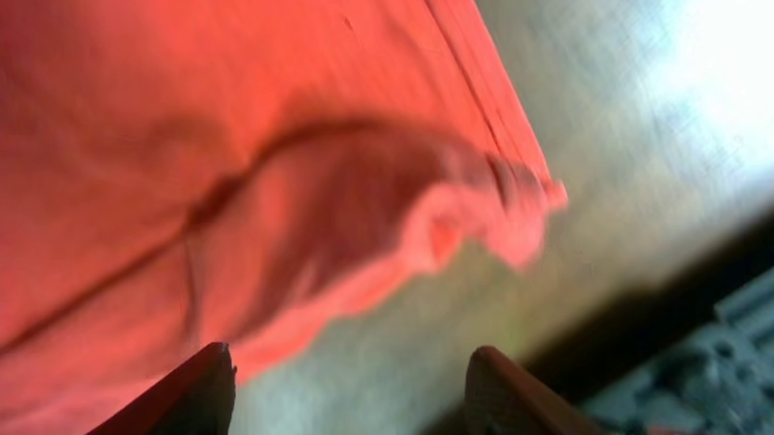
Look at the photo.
To point the jaws dead-on at the red cloth at 218,131, how much should they move horizontally and vertically in the end effector's frame?
A. left: 0.057m / up: 0.020m
B. right: 0.057m / up: 0.020m
C. right: 0.057m / down: 0.020m
D. left: 0.057m / down: 0.020m
A

How far must I push the gripper forward so the fingertips line up with the red cloth at 218,131?
A. 0.068m
B. 0.116m
B

